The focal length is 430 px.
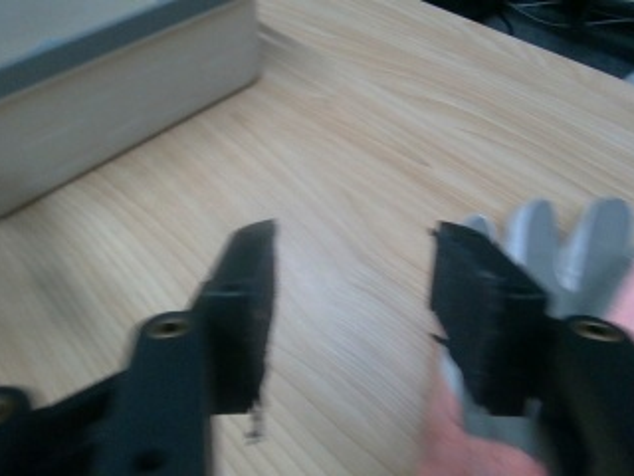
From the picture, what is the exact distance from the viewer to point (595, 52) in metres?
1.426

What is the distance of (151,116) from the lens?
0.302m

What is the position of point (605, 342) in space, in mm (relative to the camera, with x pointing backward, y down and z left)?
(-66, 16, -44)

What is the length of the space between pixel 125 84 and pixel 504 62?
0.302 metres

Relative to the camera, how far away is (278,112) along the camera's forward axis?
33.2 cm

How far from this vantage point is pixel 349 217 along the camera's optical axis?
0.874ft

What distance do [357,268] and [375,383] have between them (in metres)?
0.065

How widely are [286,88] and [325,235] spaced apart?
15.5cm

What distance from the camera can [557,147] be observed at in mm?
301

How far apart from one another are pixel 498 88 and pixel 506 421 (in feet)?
0.907

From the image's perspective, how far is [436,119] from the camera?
32.2 centimetres

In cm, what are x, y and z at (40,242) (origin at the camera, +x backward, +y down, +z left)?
(-25.9, 0.3, 16.9)

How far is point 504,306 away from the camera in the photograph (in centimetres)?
7.1

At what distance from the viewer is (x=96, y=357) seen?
0.214 meters

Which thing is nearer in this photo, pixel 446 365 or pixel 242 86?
pixel 446 365

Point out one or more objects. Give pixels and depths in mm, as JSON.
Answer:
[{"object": "grey-fingered glove", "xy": [575, 250], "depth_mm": 216}]

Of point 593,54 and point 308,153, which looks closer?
point 308,153

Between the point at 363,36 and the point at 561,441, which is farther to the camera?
the point at 363,36
